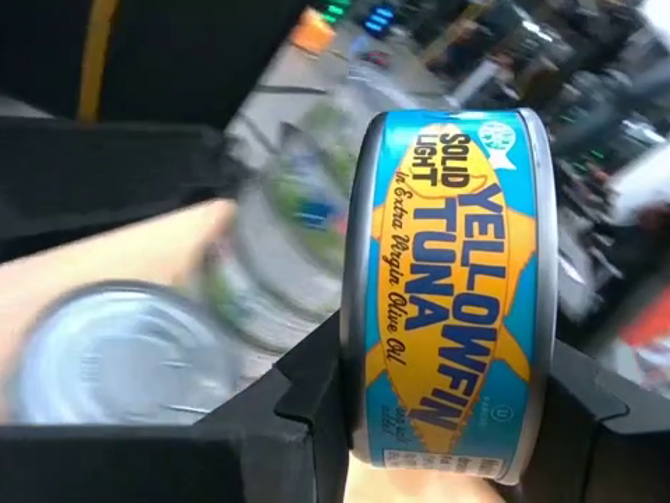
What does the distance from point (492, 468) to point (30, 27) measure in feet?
4.121

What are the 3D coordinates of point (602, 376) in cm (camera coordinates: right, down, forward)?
(4.2, 1.9, 6.6)

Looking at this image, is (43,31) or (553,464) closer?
(553,464)

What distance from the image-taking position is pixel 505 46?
10.680ft

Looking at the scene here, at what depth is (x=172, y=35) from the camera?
1.196 metres

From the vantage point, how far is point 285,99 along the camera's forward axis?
111.90 inches

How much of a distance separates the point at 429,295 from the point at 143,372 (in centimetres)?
18.8

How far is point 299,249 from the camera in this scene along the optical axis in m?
0.206

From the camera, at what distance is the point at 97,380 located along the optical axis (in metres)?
0.203

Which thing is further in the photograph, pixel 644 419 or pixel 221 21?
pixel 221 21

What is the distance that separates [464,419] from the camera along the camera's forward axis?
0.074m

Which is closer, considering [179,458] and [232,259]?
[179,458]

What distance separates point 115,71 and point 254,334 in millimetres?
1162

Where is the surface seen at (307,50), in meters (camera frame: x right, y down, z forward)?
(-0.207, -1.575, 3.588)

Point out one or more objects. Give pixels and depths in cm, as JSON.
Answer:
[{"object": "printed side wall", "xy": [455, 210], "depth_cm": 7.2}, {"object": "blue-sided tuna tin", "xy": [448, 280], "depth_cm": 6.9}]

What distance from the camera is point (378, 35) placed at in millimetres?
3889

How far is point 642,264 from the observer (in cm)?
48.2
